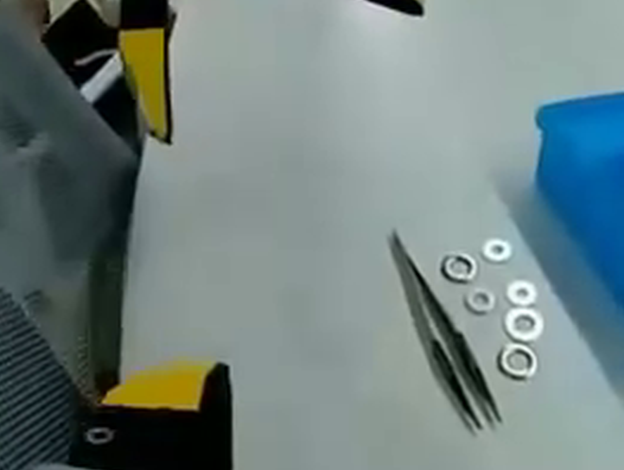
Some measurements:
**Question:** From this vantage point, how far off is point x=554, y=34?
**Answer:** around 42.5 centimeters

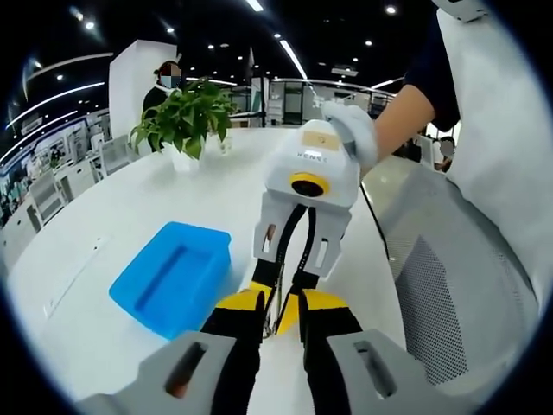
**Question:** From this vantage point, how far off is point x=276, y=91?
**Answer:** around 500.8 centimeters

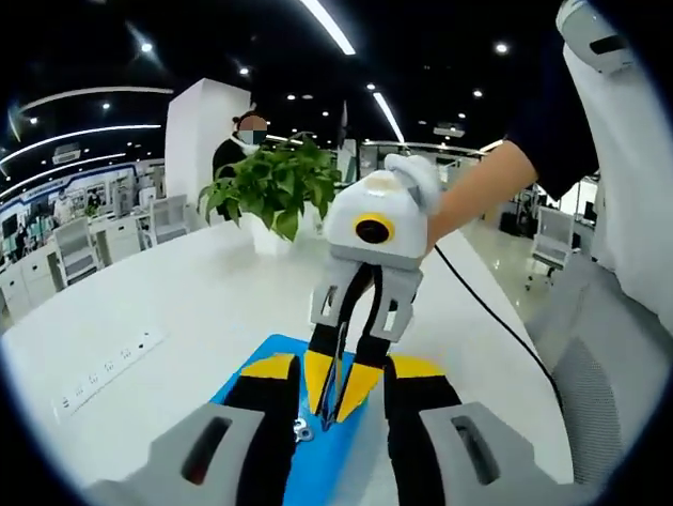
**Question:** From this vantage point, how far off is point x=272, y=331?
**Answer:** around 31.7 centimeters

